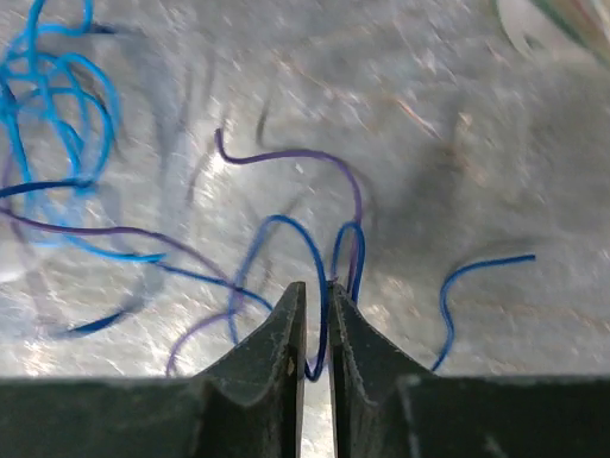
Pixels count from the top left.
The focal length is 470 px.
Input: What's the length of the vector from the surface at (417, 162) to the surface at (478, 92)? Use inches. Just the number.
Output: 1.0
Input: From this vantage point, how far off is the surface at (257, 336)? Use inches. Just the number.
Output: 4.0
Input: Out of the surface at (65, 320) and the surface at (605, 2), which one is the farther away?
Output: surface at (65, 320)
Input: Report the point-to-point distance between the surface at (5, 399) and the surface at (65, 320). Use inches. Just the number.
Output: 7.1
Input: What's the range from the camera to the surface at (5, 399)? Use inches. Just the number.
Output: 1.3
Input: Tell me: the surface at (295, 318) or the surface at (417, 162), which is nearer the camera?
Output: surface at (295, 318)
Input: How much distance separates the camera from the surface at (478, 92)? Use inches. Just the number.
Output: 5.3
